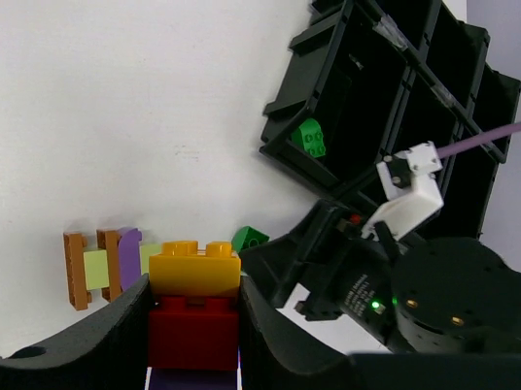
If you covered the right half of this photo with your hand, would most of the green brick @ (96, 259) still be visible? -> yes
Stretching a string straight from the camera to each, which of the yellow brick @ (183, 271) or the green brick @ (96, 259) needs less string? -> the yellow brick
If the yellow brick @ (183, 271) should be pushed toward the green brick @ (96, 259), do the fingers go on its left or right side in the camera image? -> right
If air were blown at the black divided tray @ (381, 94) from the photo's middle outward, which way would the black divided tray @ (381, 94) be pushed, right or left? -> right
If the green brick @ (96, 259) were put where the yellow brick @ (183, 271) is and the yellow brick @ (183, 271) where the green brick @ (96, 259) is, would the yellow brick @ (183, 271) be moving toward the camera? -> no
